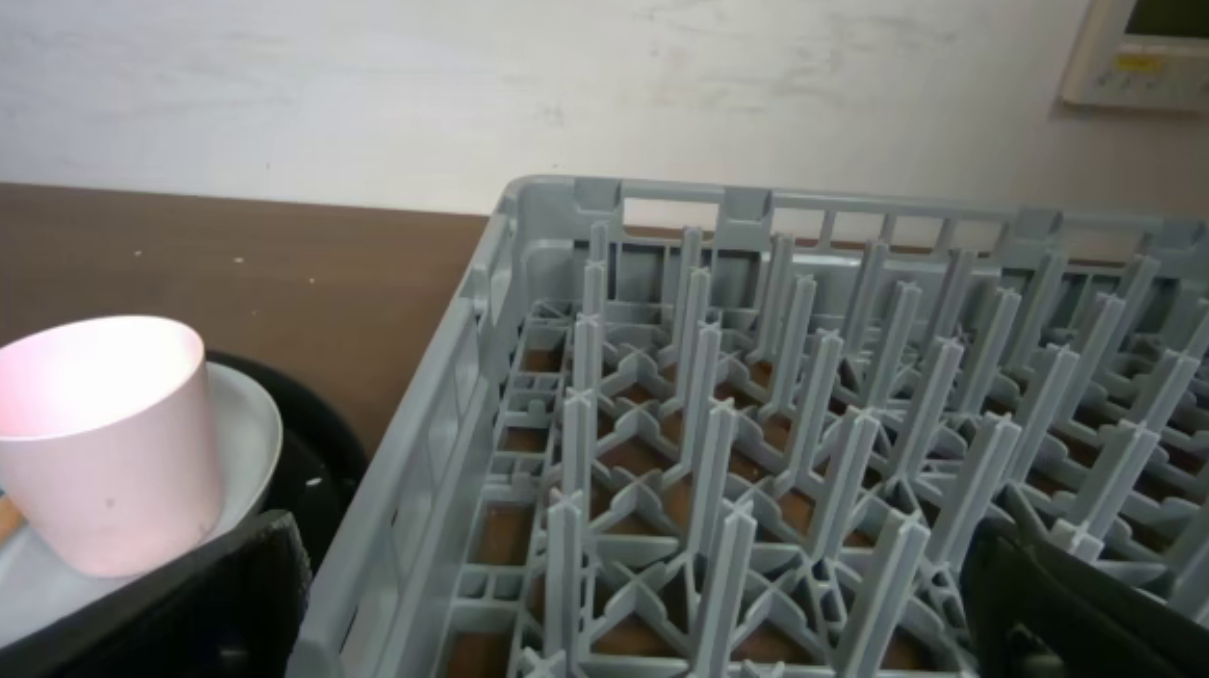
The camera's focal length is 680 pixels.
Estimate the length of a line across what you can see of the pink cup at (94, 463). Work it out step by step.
True span ≈ 10.3 cm
Endpoints: (75, 323), (109, 574)
Apparent span = √((109 − 75)² + (574 − 323)²) = 253 px
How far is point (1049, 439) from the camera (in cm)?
36.4
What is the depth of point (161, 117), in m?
0.600
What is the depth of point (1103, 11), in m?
0.527
